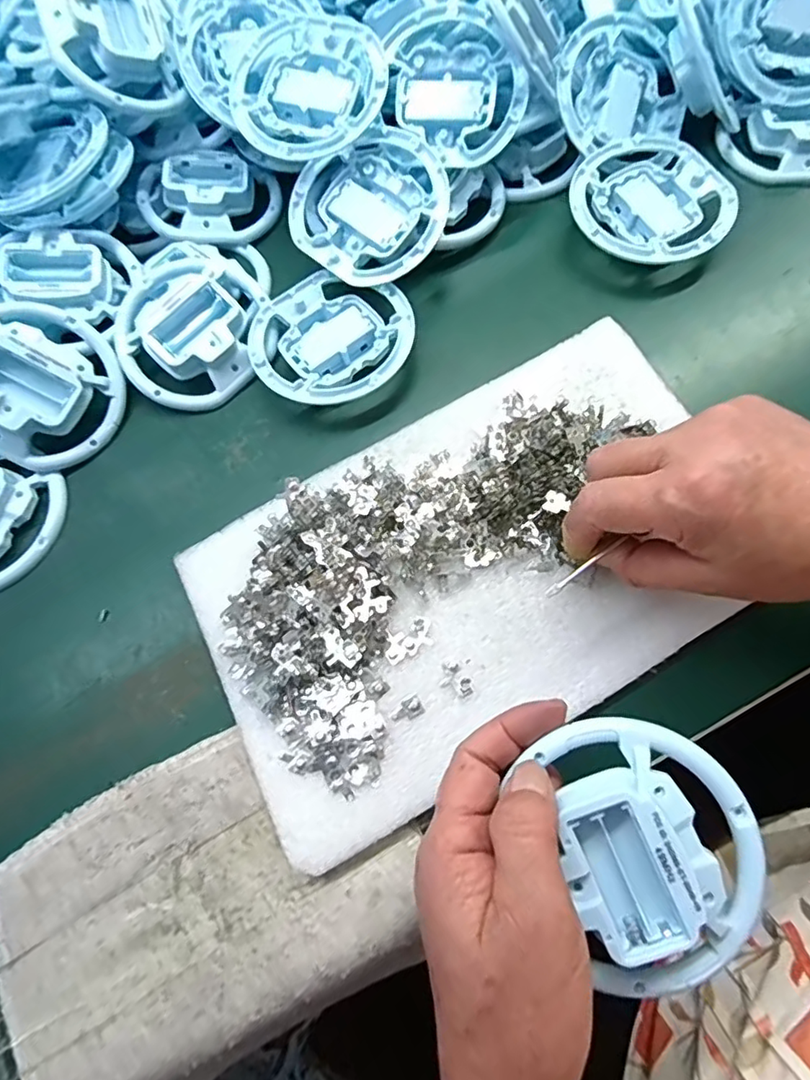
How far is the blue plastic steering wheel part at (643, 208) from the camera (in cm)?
38.9
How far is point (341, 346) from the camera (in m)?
0.365
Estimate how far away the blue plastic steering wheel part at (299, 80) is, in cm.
38.4
